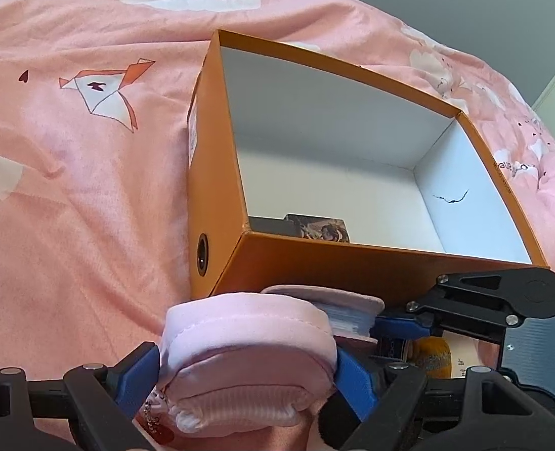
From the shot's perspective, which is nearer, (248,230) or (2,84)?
(248,230)

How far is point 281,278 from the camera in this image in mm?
189

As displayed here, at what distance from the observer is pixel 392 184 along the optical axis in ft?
1.37

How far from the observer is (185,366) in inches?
4.60

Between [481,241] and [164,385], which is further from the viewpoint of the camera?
[481,241]

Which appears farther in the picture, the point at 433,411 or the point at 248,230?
the point at 248,230

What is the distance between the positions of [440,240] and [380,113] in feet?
0.50

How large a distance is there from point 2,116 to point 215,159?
0.656 feet

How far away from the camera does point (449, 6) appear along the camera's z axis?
5.464 feet

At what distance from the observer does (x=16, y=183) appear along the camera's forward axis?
7.74 inches

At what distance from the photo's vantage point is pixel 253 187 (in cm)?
33.2

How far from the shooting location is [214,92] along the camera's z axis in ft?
0.79

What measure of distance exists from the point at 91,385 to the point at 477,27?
238.5 cm

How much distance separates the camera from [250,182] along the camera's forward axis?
0.34 m

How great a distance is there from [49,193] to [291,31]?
0.42 meters

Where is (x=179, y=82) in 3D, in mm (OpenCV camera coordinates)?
(-104, -158, 378)

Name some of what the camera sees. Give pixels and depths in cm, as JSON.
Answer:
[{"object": "orange box", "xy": [216, 191], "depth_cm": 21.0}, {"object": "pink fabric pouch", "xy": [248, 366], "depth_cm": 12.0}]

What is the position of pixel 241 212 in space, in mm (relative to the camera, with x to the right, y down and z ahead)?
(-16, -6, 165)
